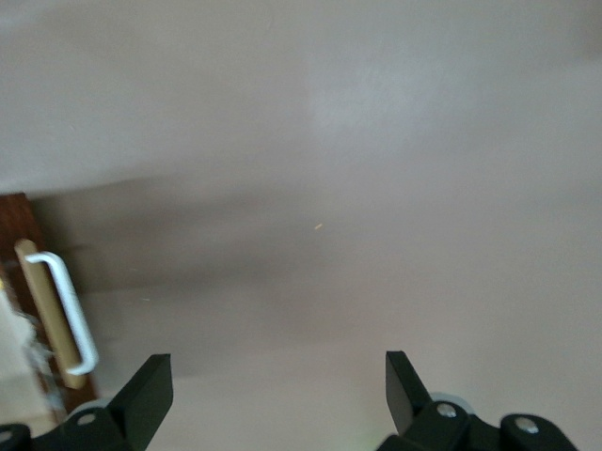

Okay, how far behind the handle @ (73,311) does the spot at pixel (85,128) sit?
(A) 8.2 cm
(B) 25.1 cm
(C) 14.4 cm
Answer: (A) 8.2 cm
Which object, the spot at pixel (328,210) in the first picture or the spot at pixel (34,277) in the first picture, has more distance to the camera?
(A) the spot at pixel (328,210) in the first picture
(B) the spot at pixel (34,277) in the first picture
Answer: (A) the spot at pixel (328,210) in the first picture
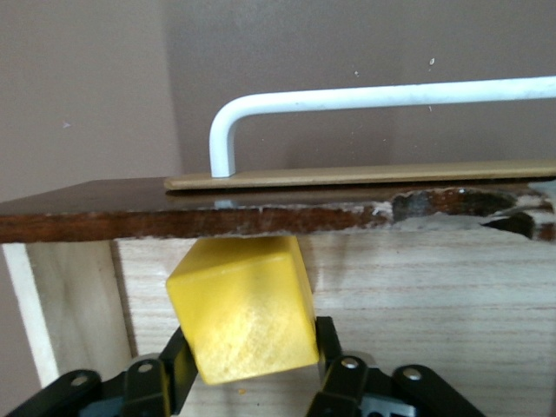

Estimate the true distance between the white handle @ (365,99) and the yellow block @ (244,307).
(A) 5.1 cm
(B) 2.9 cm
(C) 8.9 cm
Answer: (C) 8.9 cm
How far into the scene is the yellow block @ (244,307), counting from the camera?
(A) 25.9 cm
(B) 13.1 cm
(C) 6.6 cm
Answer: (B) 13.1 cm
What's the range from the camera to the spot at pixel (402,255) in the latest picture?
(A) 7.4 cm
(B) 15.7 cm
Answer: (B) 15.7 cm
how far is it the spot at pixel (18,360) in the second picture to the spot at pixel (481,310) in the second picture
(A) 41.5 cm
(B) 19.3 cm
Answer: (A) 41.5 cm
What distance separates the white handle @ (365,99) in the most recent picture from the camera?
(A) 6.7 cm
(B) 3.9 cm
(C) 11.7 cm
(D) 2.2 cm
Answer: (C) 11.7 cm
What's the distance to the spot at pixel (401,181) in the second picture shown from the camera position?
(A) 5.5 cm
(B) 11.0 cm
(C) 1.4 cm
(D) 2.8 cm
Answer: (B) 11.0 cm
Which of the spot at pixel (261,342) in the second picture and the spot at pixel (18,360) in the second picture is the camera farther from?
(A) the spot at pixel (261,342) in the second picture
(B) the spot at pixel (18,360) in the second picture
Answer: (B) the spot at pixel (18,360) in the second picture
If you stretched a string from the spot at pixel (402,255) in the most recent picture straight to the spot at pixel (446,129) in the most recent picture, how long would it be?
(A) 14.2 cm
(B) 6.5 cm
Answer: (A) 14.2 cm
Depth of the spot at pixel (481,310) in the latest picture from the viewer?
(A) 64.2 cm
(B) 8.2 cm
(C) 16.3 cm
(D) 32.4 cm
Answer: (C) 16.3 cm
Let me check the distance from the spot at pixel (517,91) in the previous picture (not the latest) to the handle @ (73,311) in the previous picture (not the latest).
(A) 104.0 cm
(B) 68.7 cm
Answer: (B) 68.7 cm
